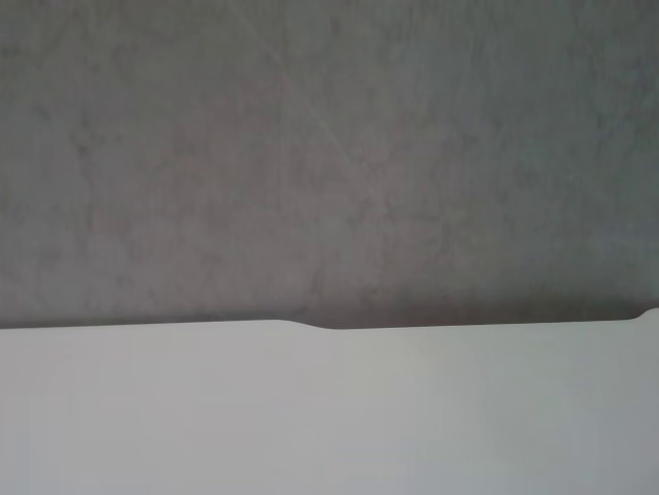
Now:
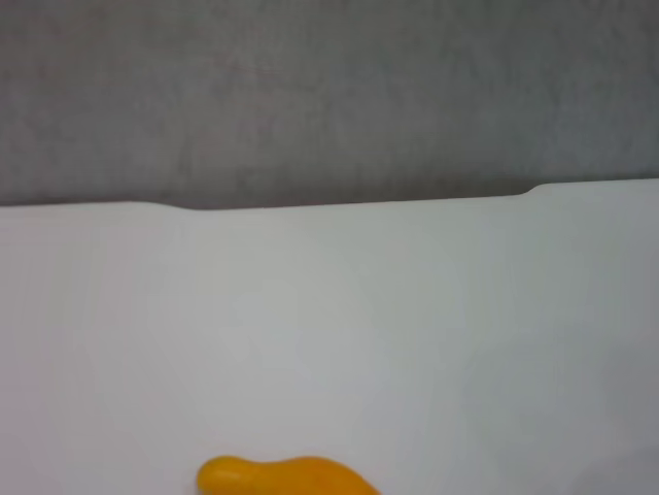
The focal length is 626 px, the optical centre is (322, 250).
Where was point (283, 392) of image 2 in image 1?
out of view
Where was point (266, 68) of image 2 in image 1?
[393, 202]
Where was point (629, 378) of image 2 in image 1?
out of view
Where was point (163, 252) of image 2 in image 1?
[299, 363]
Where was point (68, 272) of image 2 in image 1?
[220, 380]
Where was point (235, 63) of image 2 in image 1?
[367, 199]
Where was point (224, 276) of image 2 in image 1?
[354, 389]
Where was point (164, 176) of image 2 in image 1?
[300, 294]
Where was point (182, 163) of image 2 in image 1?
[316, 283]
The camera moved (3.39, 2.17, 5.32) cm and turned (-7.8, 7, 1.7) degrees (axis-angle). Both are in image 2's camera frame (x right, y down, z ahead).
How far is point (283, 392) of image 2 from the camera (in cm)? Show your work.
Match in image 1: out of view, so can't triangulate
Depth by eye ≈ 35.9 cm
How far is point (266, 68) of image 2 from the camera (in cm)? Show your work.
Match in image 1: (393, 202)
Lens distortion: small
With the camera's turn undone = (393, 202) rotated by (7.8, -7, -1.7) degrees = (314, 114)
Shift in x = 314 − 266 = 48 px
Pixels from centre = 314 − 322 = -8 px
Depth = (focal length × move right − pixels from centre × move ahead) / shift = (626 × 3.39 − (-8) × 5.32) / 48 = (2122.14 − (-42.56)) / 48 = 2164.7 / 48 = 45.1 cm
